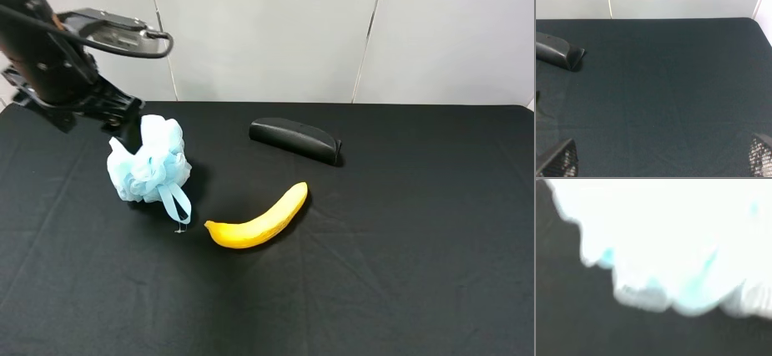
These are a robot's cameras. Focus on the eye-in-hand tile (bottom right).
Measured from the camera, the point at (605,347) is 27.9 centimetres away.
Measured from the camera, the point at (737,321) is 27.1 centimetres away.
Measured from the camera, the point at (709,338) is 27.4 centimetres away.
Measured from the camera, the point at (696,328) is 27.4 centimetres away.
